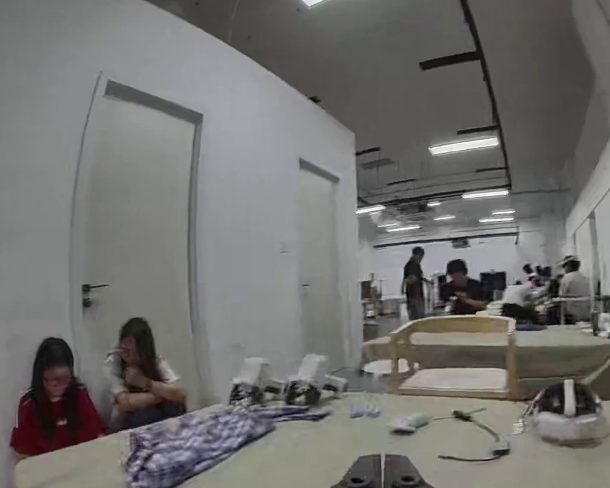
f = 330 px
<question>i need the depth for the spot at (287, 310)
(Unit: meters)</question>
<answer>It's roughly 2.997 meters from the lens.</answer>
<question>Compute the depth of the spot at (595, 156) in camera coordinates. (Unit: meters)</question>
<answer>Close to 4.169 meters.</answer>
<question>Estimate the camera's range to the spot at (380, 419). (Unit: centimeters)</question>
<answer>Estimated at 87.2 centimeters.</answer>
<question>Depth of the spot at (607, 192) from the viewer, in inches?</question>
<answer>Maybe 144.4 inches.</answer>
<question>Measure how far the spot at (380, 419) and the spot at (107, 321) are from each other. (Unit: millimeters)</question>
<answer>Just about 1649 millimeters.</answer>
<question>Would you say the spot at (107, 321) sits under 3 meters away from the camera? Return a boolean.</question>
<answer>true</answer>
